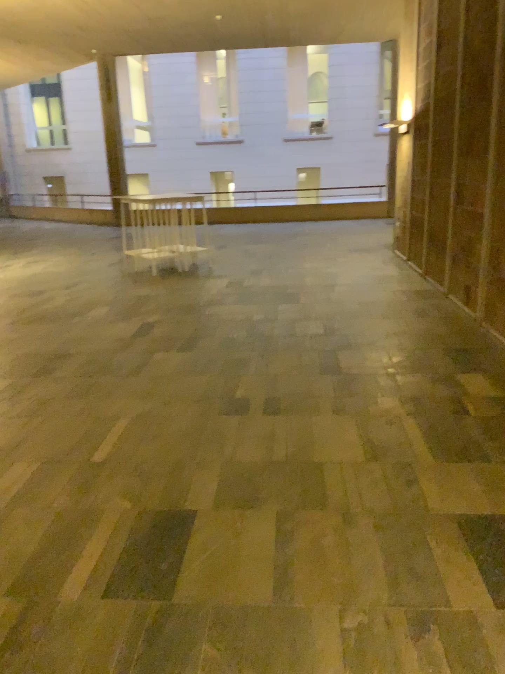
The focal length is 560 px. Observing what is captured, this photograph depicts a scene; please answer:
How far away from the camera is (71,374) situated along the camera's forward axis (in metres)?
4.53

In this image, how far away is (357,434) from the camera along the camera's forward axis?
338cm

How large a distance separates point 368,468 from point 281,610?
1.12m

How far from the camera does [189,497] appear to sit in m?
2.78

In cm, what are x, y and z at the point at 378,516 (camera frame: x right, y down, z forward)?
(58, 85, 258)

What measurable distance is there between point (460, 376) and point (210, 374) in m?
1.90

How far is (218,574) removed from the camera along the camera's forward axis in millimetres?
2244

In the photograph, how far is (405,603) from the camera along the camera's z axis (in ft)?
6.77

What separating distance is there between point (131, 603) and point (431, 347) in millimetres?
3481

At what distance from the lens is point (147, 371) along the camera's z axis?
179 inches

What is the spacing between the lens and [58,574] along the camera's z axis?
7.48 feet

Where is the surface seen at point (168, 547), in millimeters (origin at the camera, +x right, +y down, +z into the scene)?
(-356, 934, 2412)

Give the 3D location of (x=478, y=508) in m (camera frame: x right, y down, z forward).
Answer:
(1.06, 0.83, 2.62)

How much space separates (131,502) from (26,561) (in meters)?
0.54

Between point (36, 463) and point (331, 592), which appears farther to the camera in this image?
point (36, 463)

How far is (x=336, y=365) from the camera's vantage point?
4.53 m

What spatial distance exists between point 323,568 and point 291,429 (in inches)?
50.5

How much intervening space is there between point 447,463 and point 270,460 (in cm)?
95

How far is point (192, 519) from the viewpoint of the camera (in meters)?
2.62
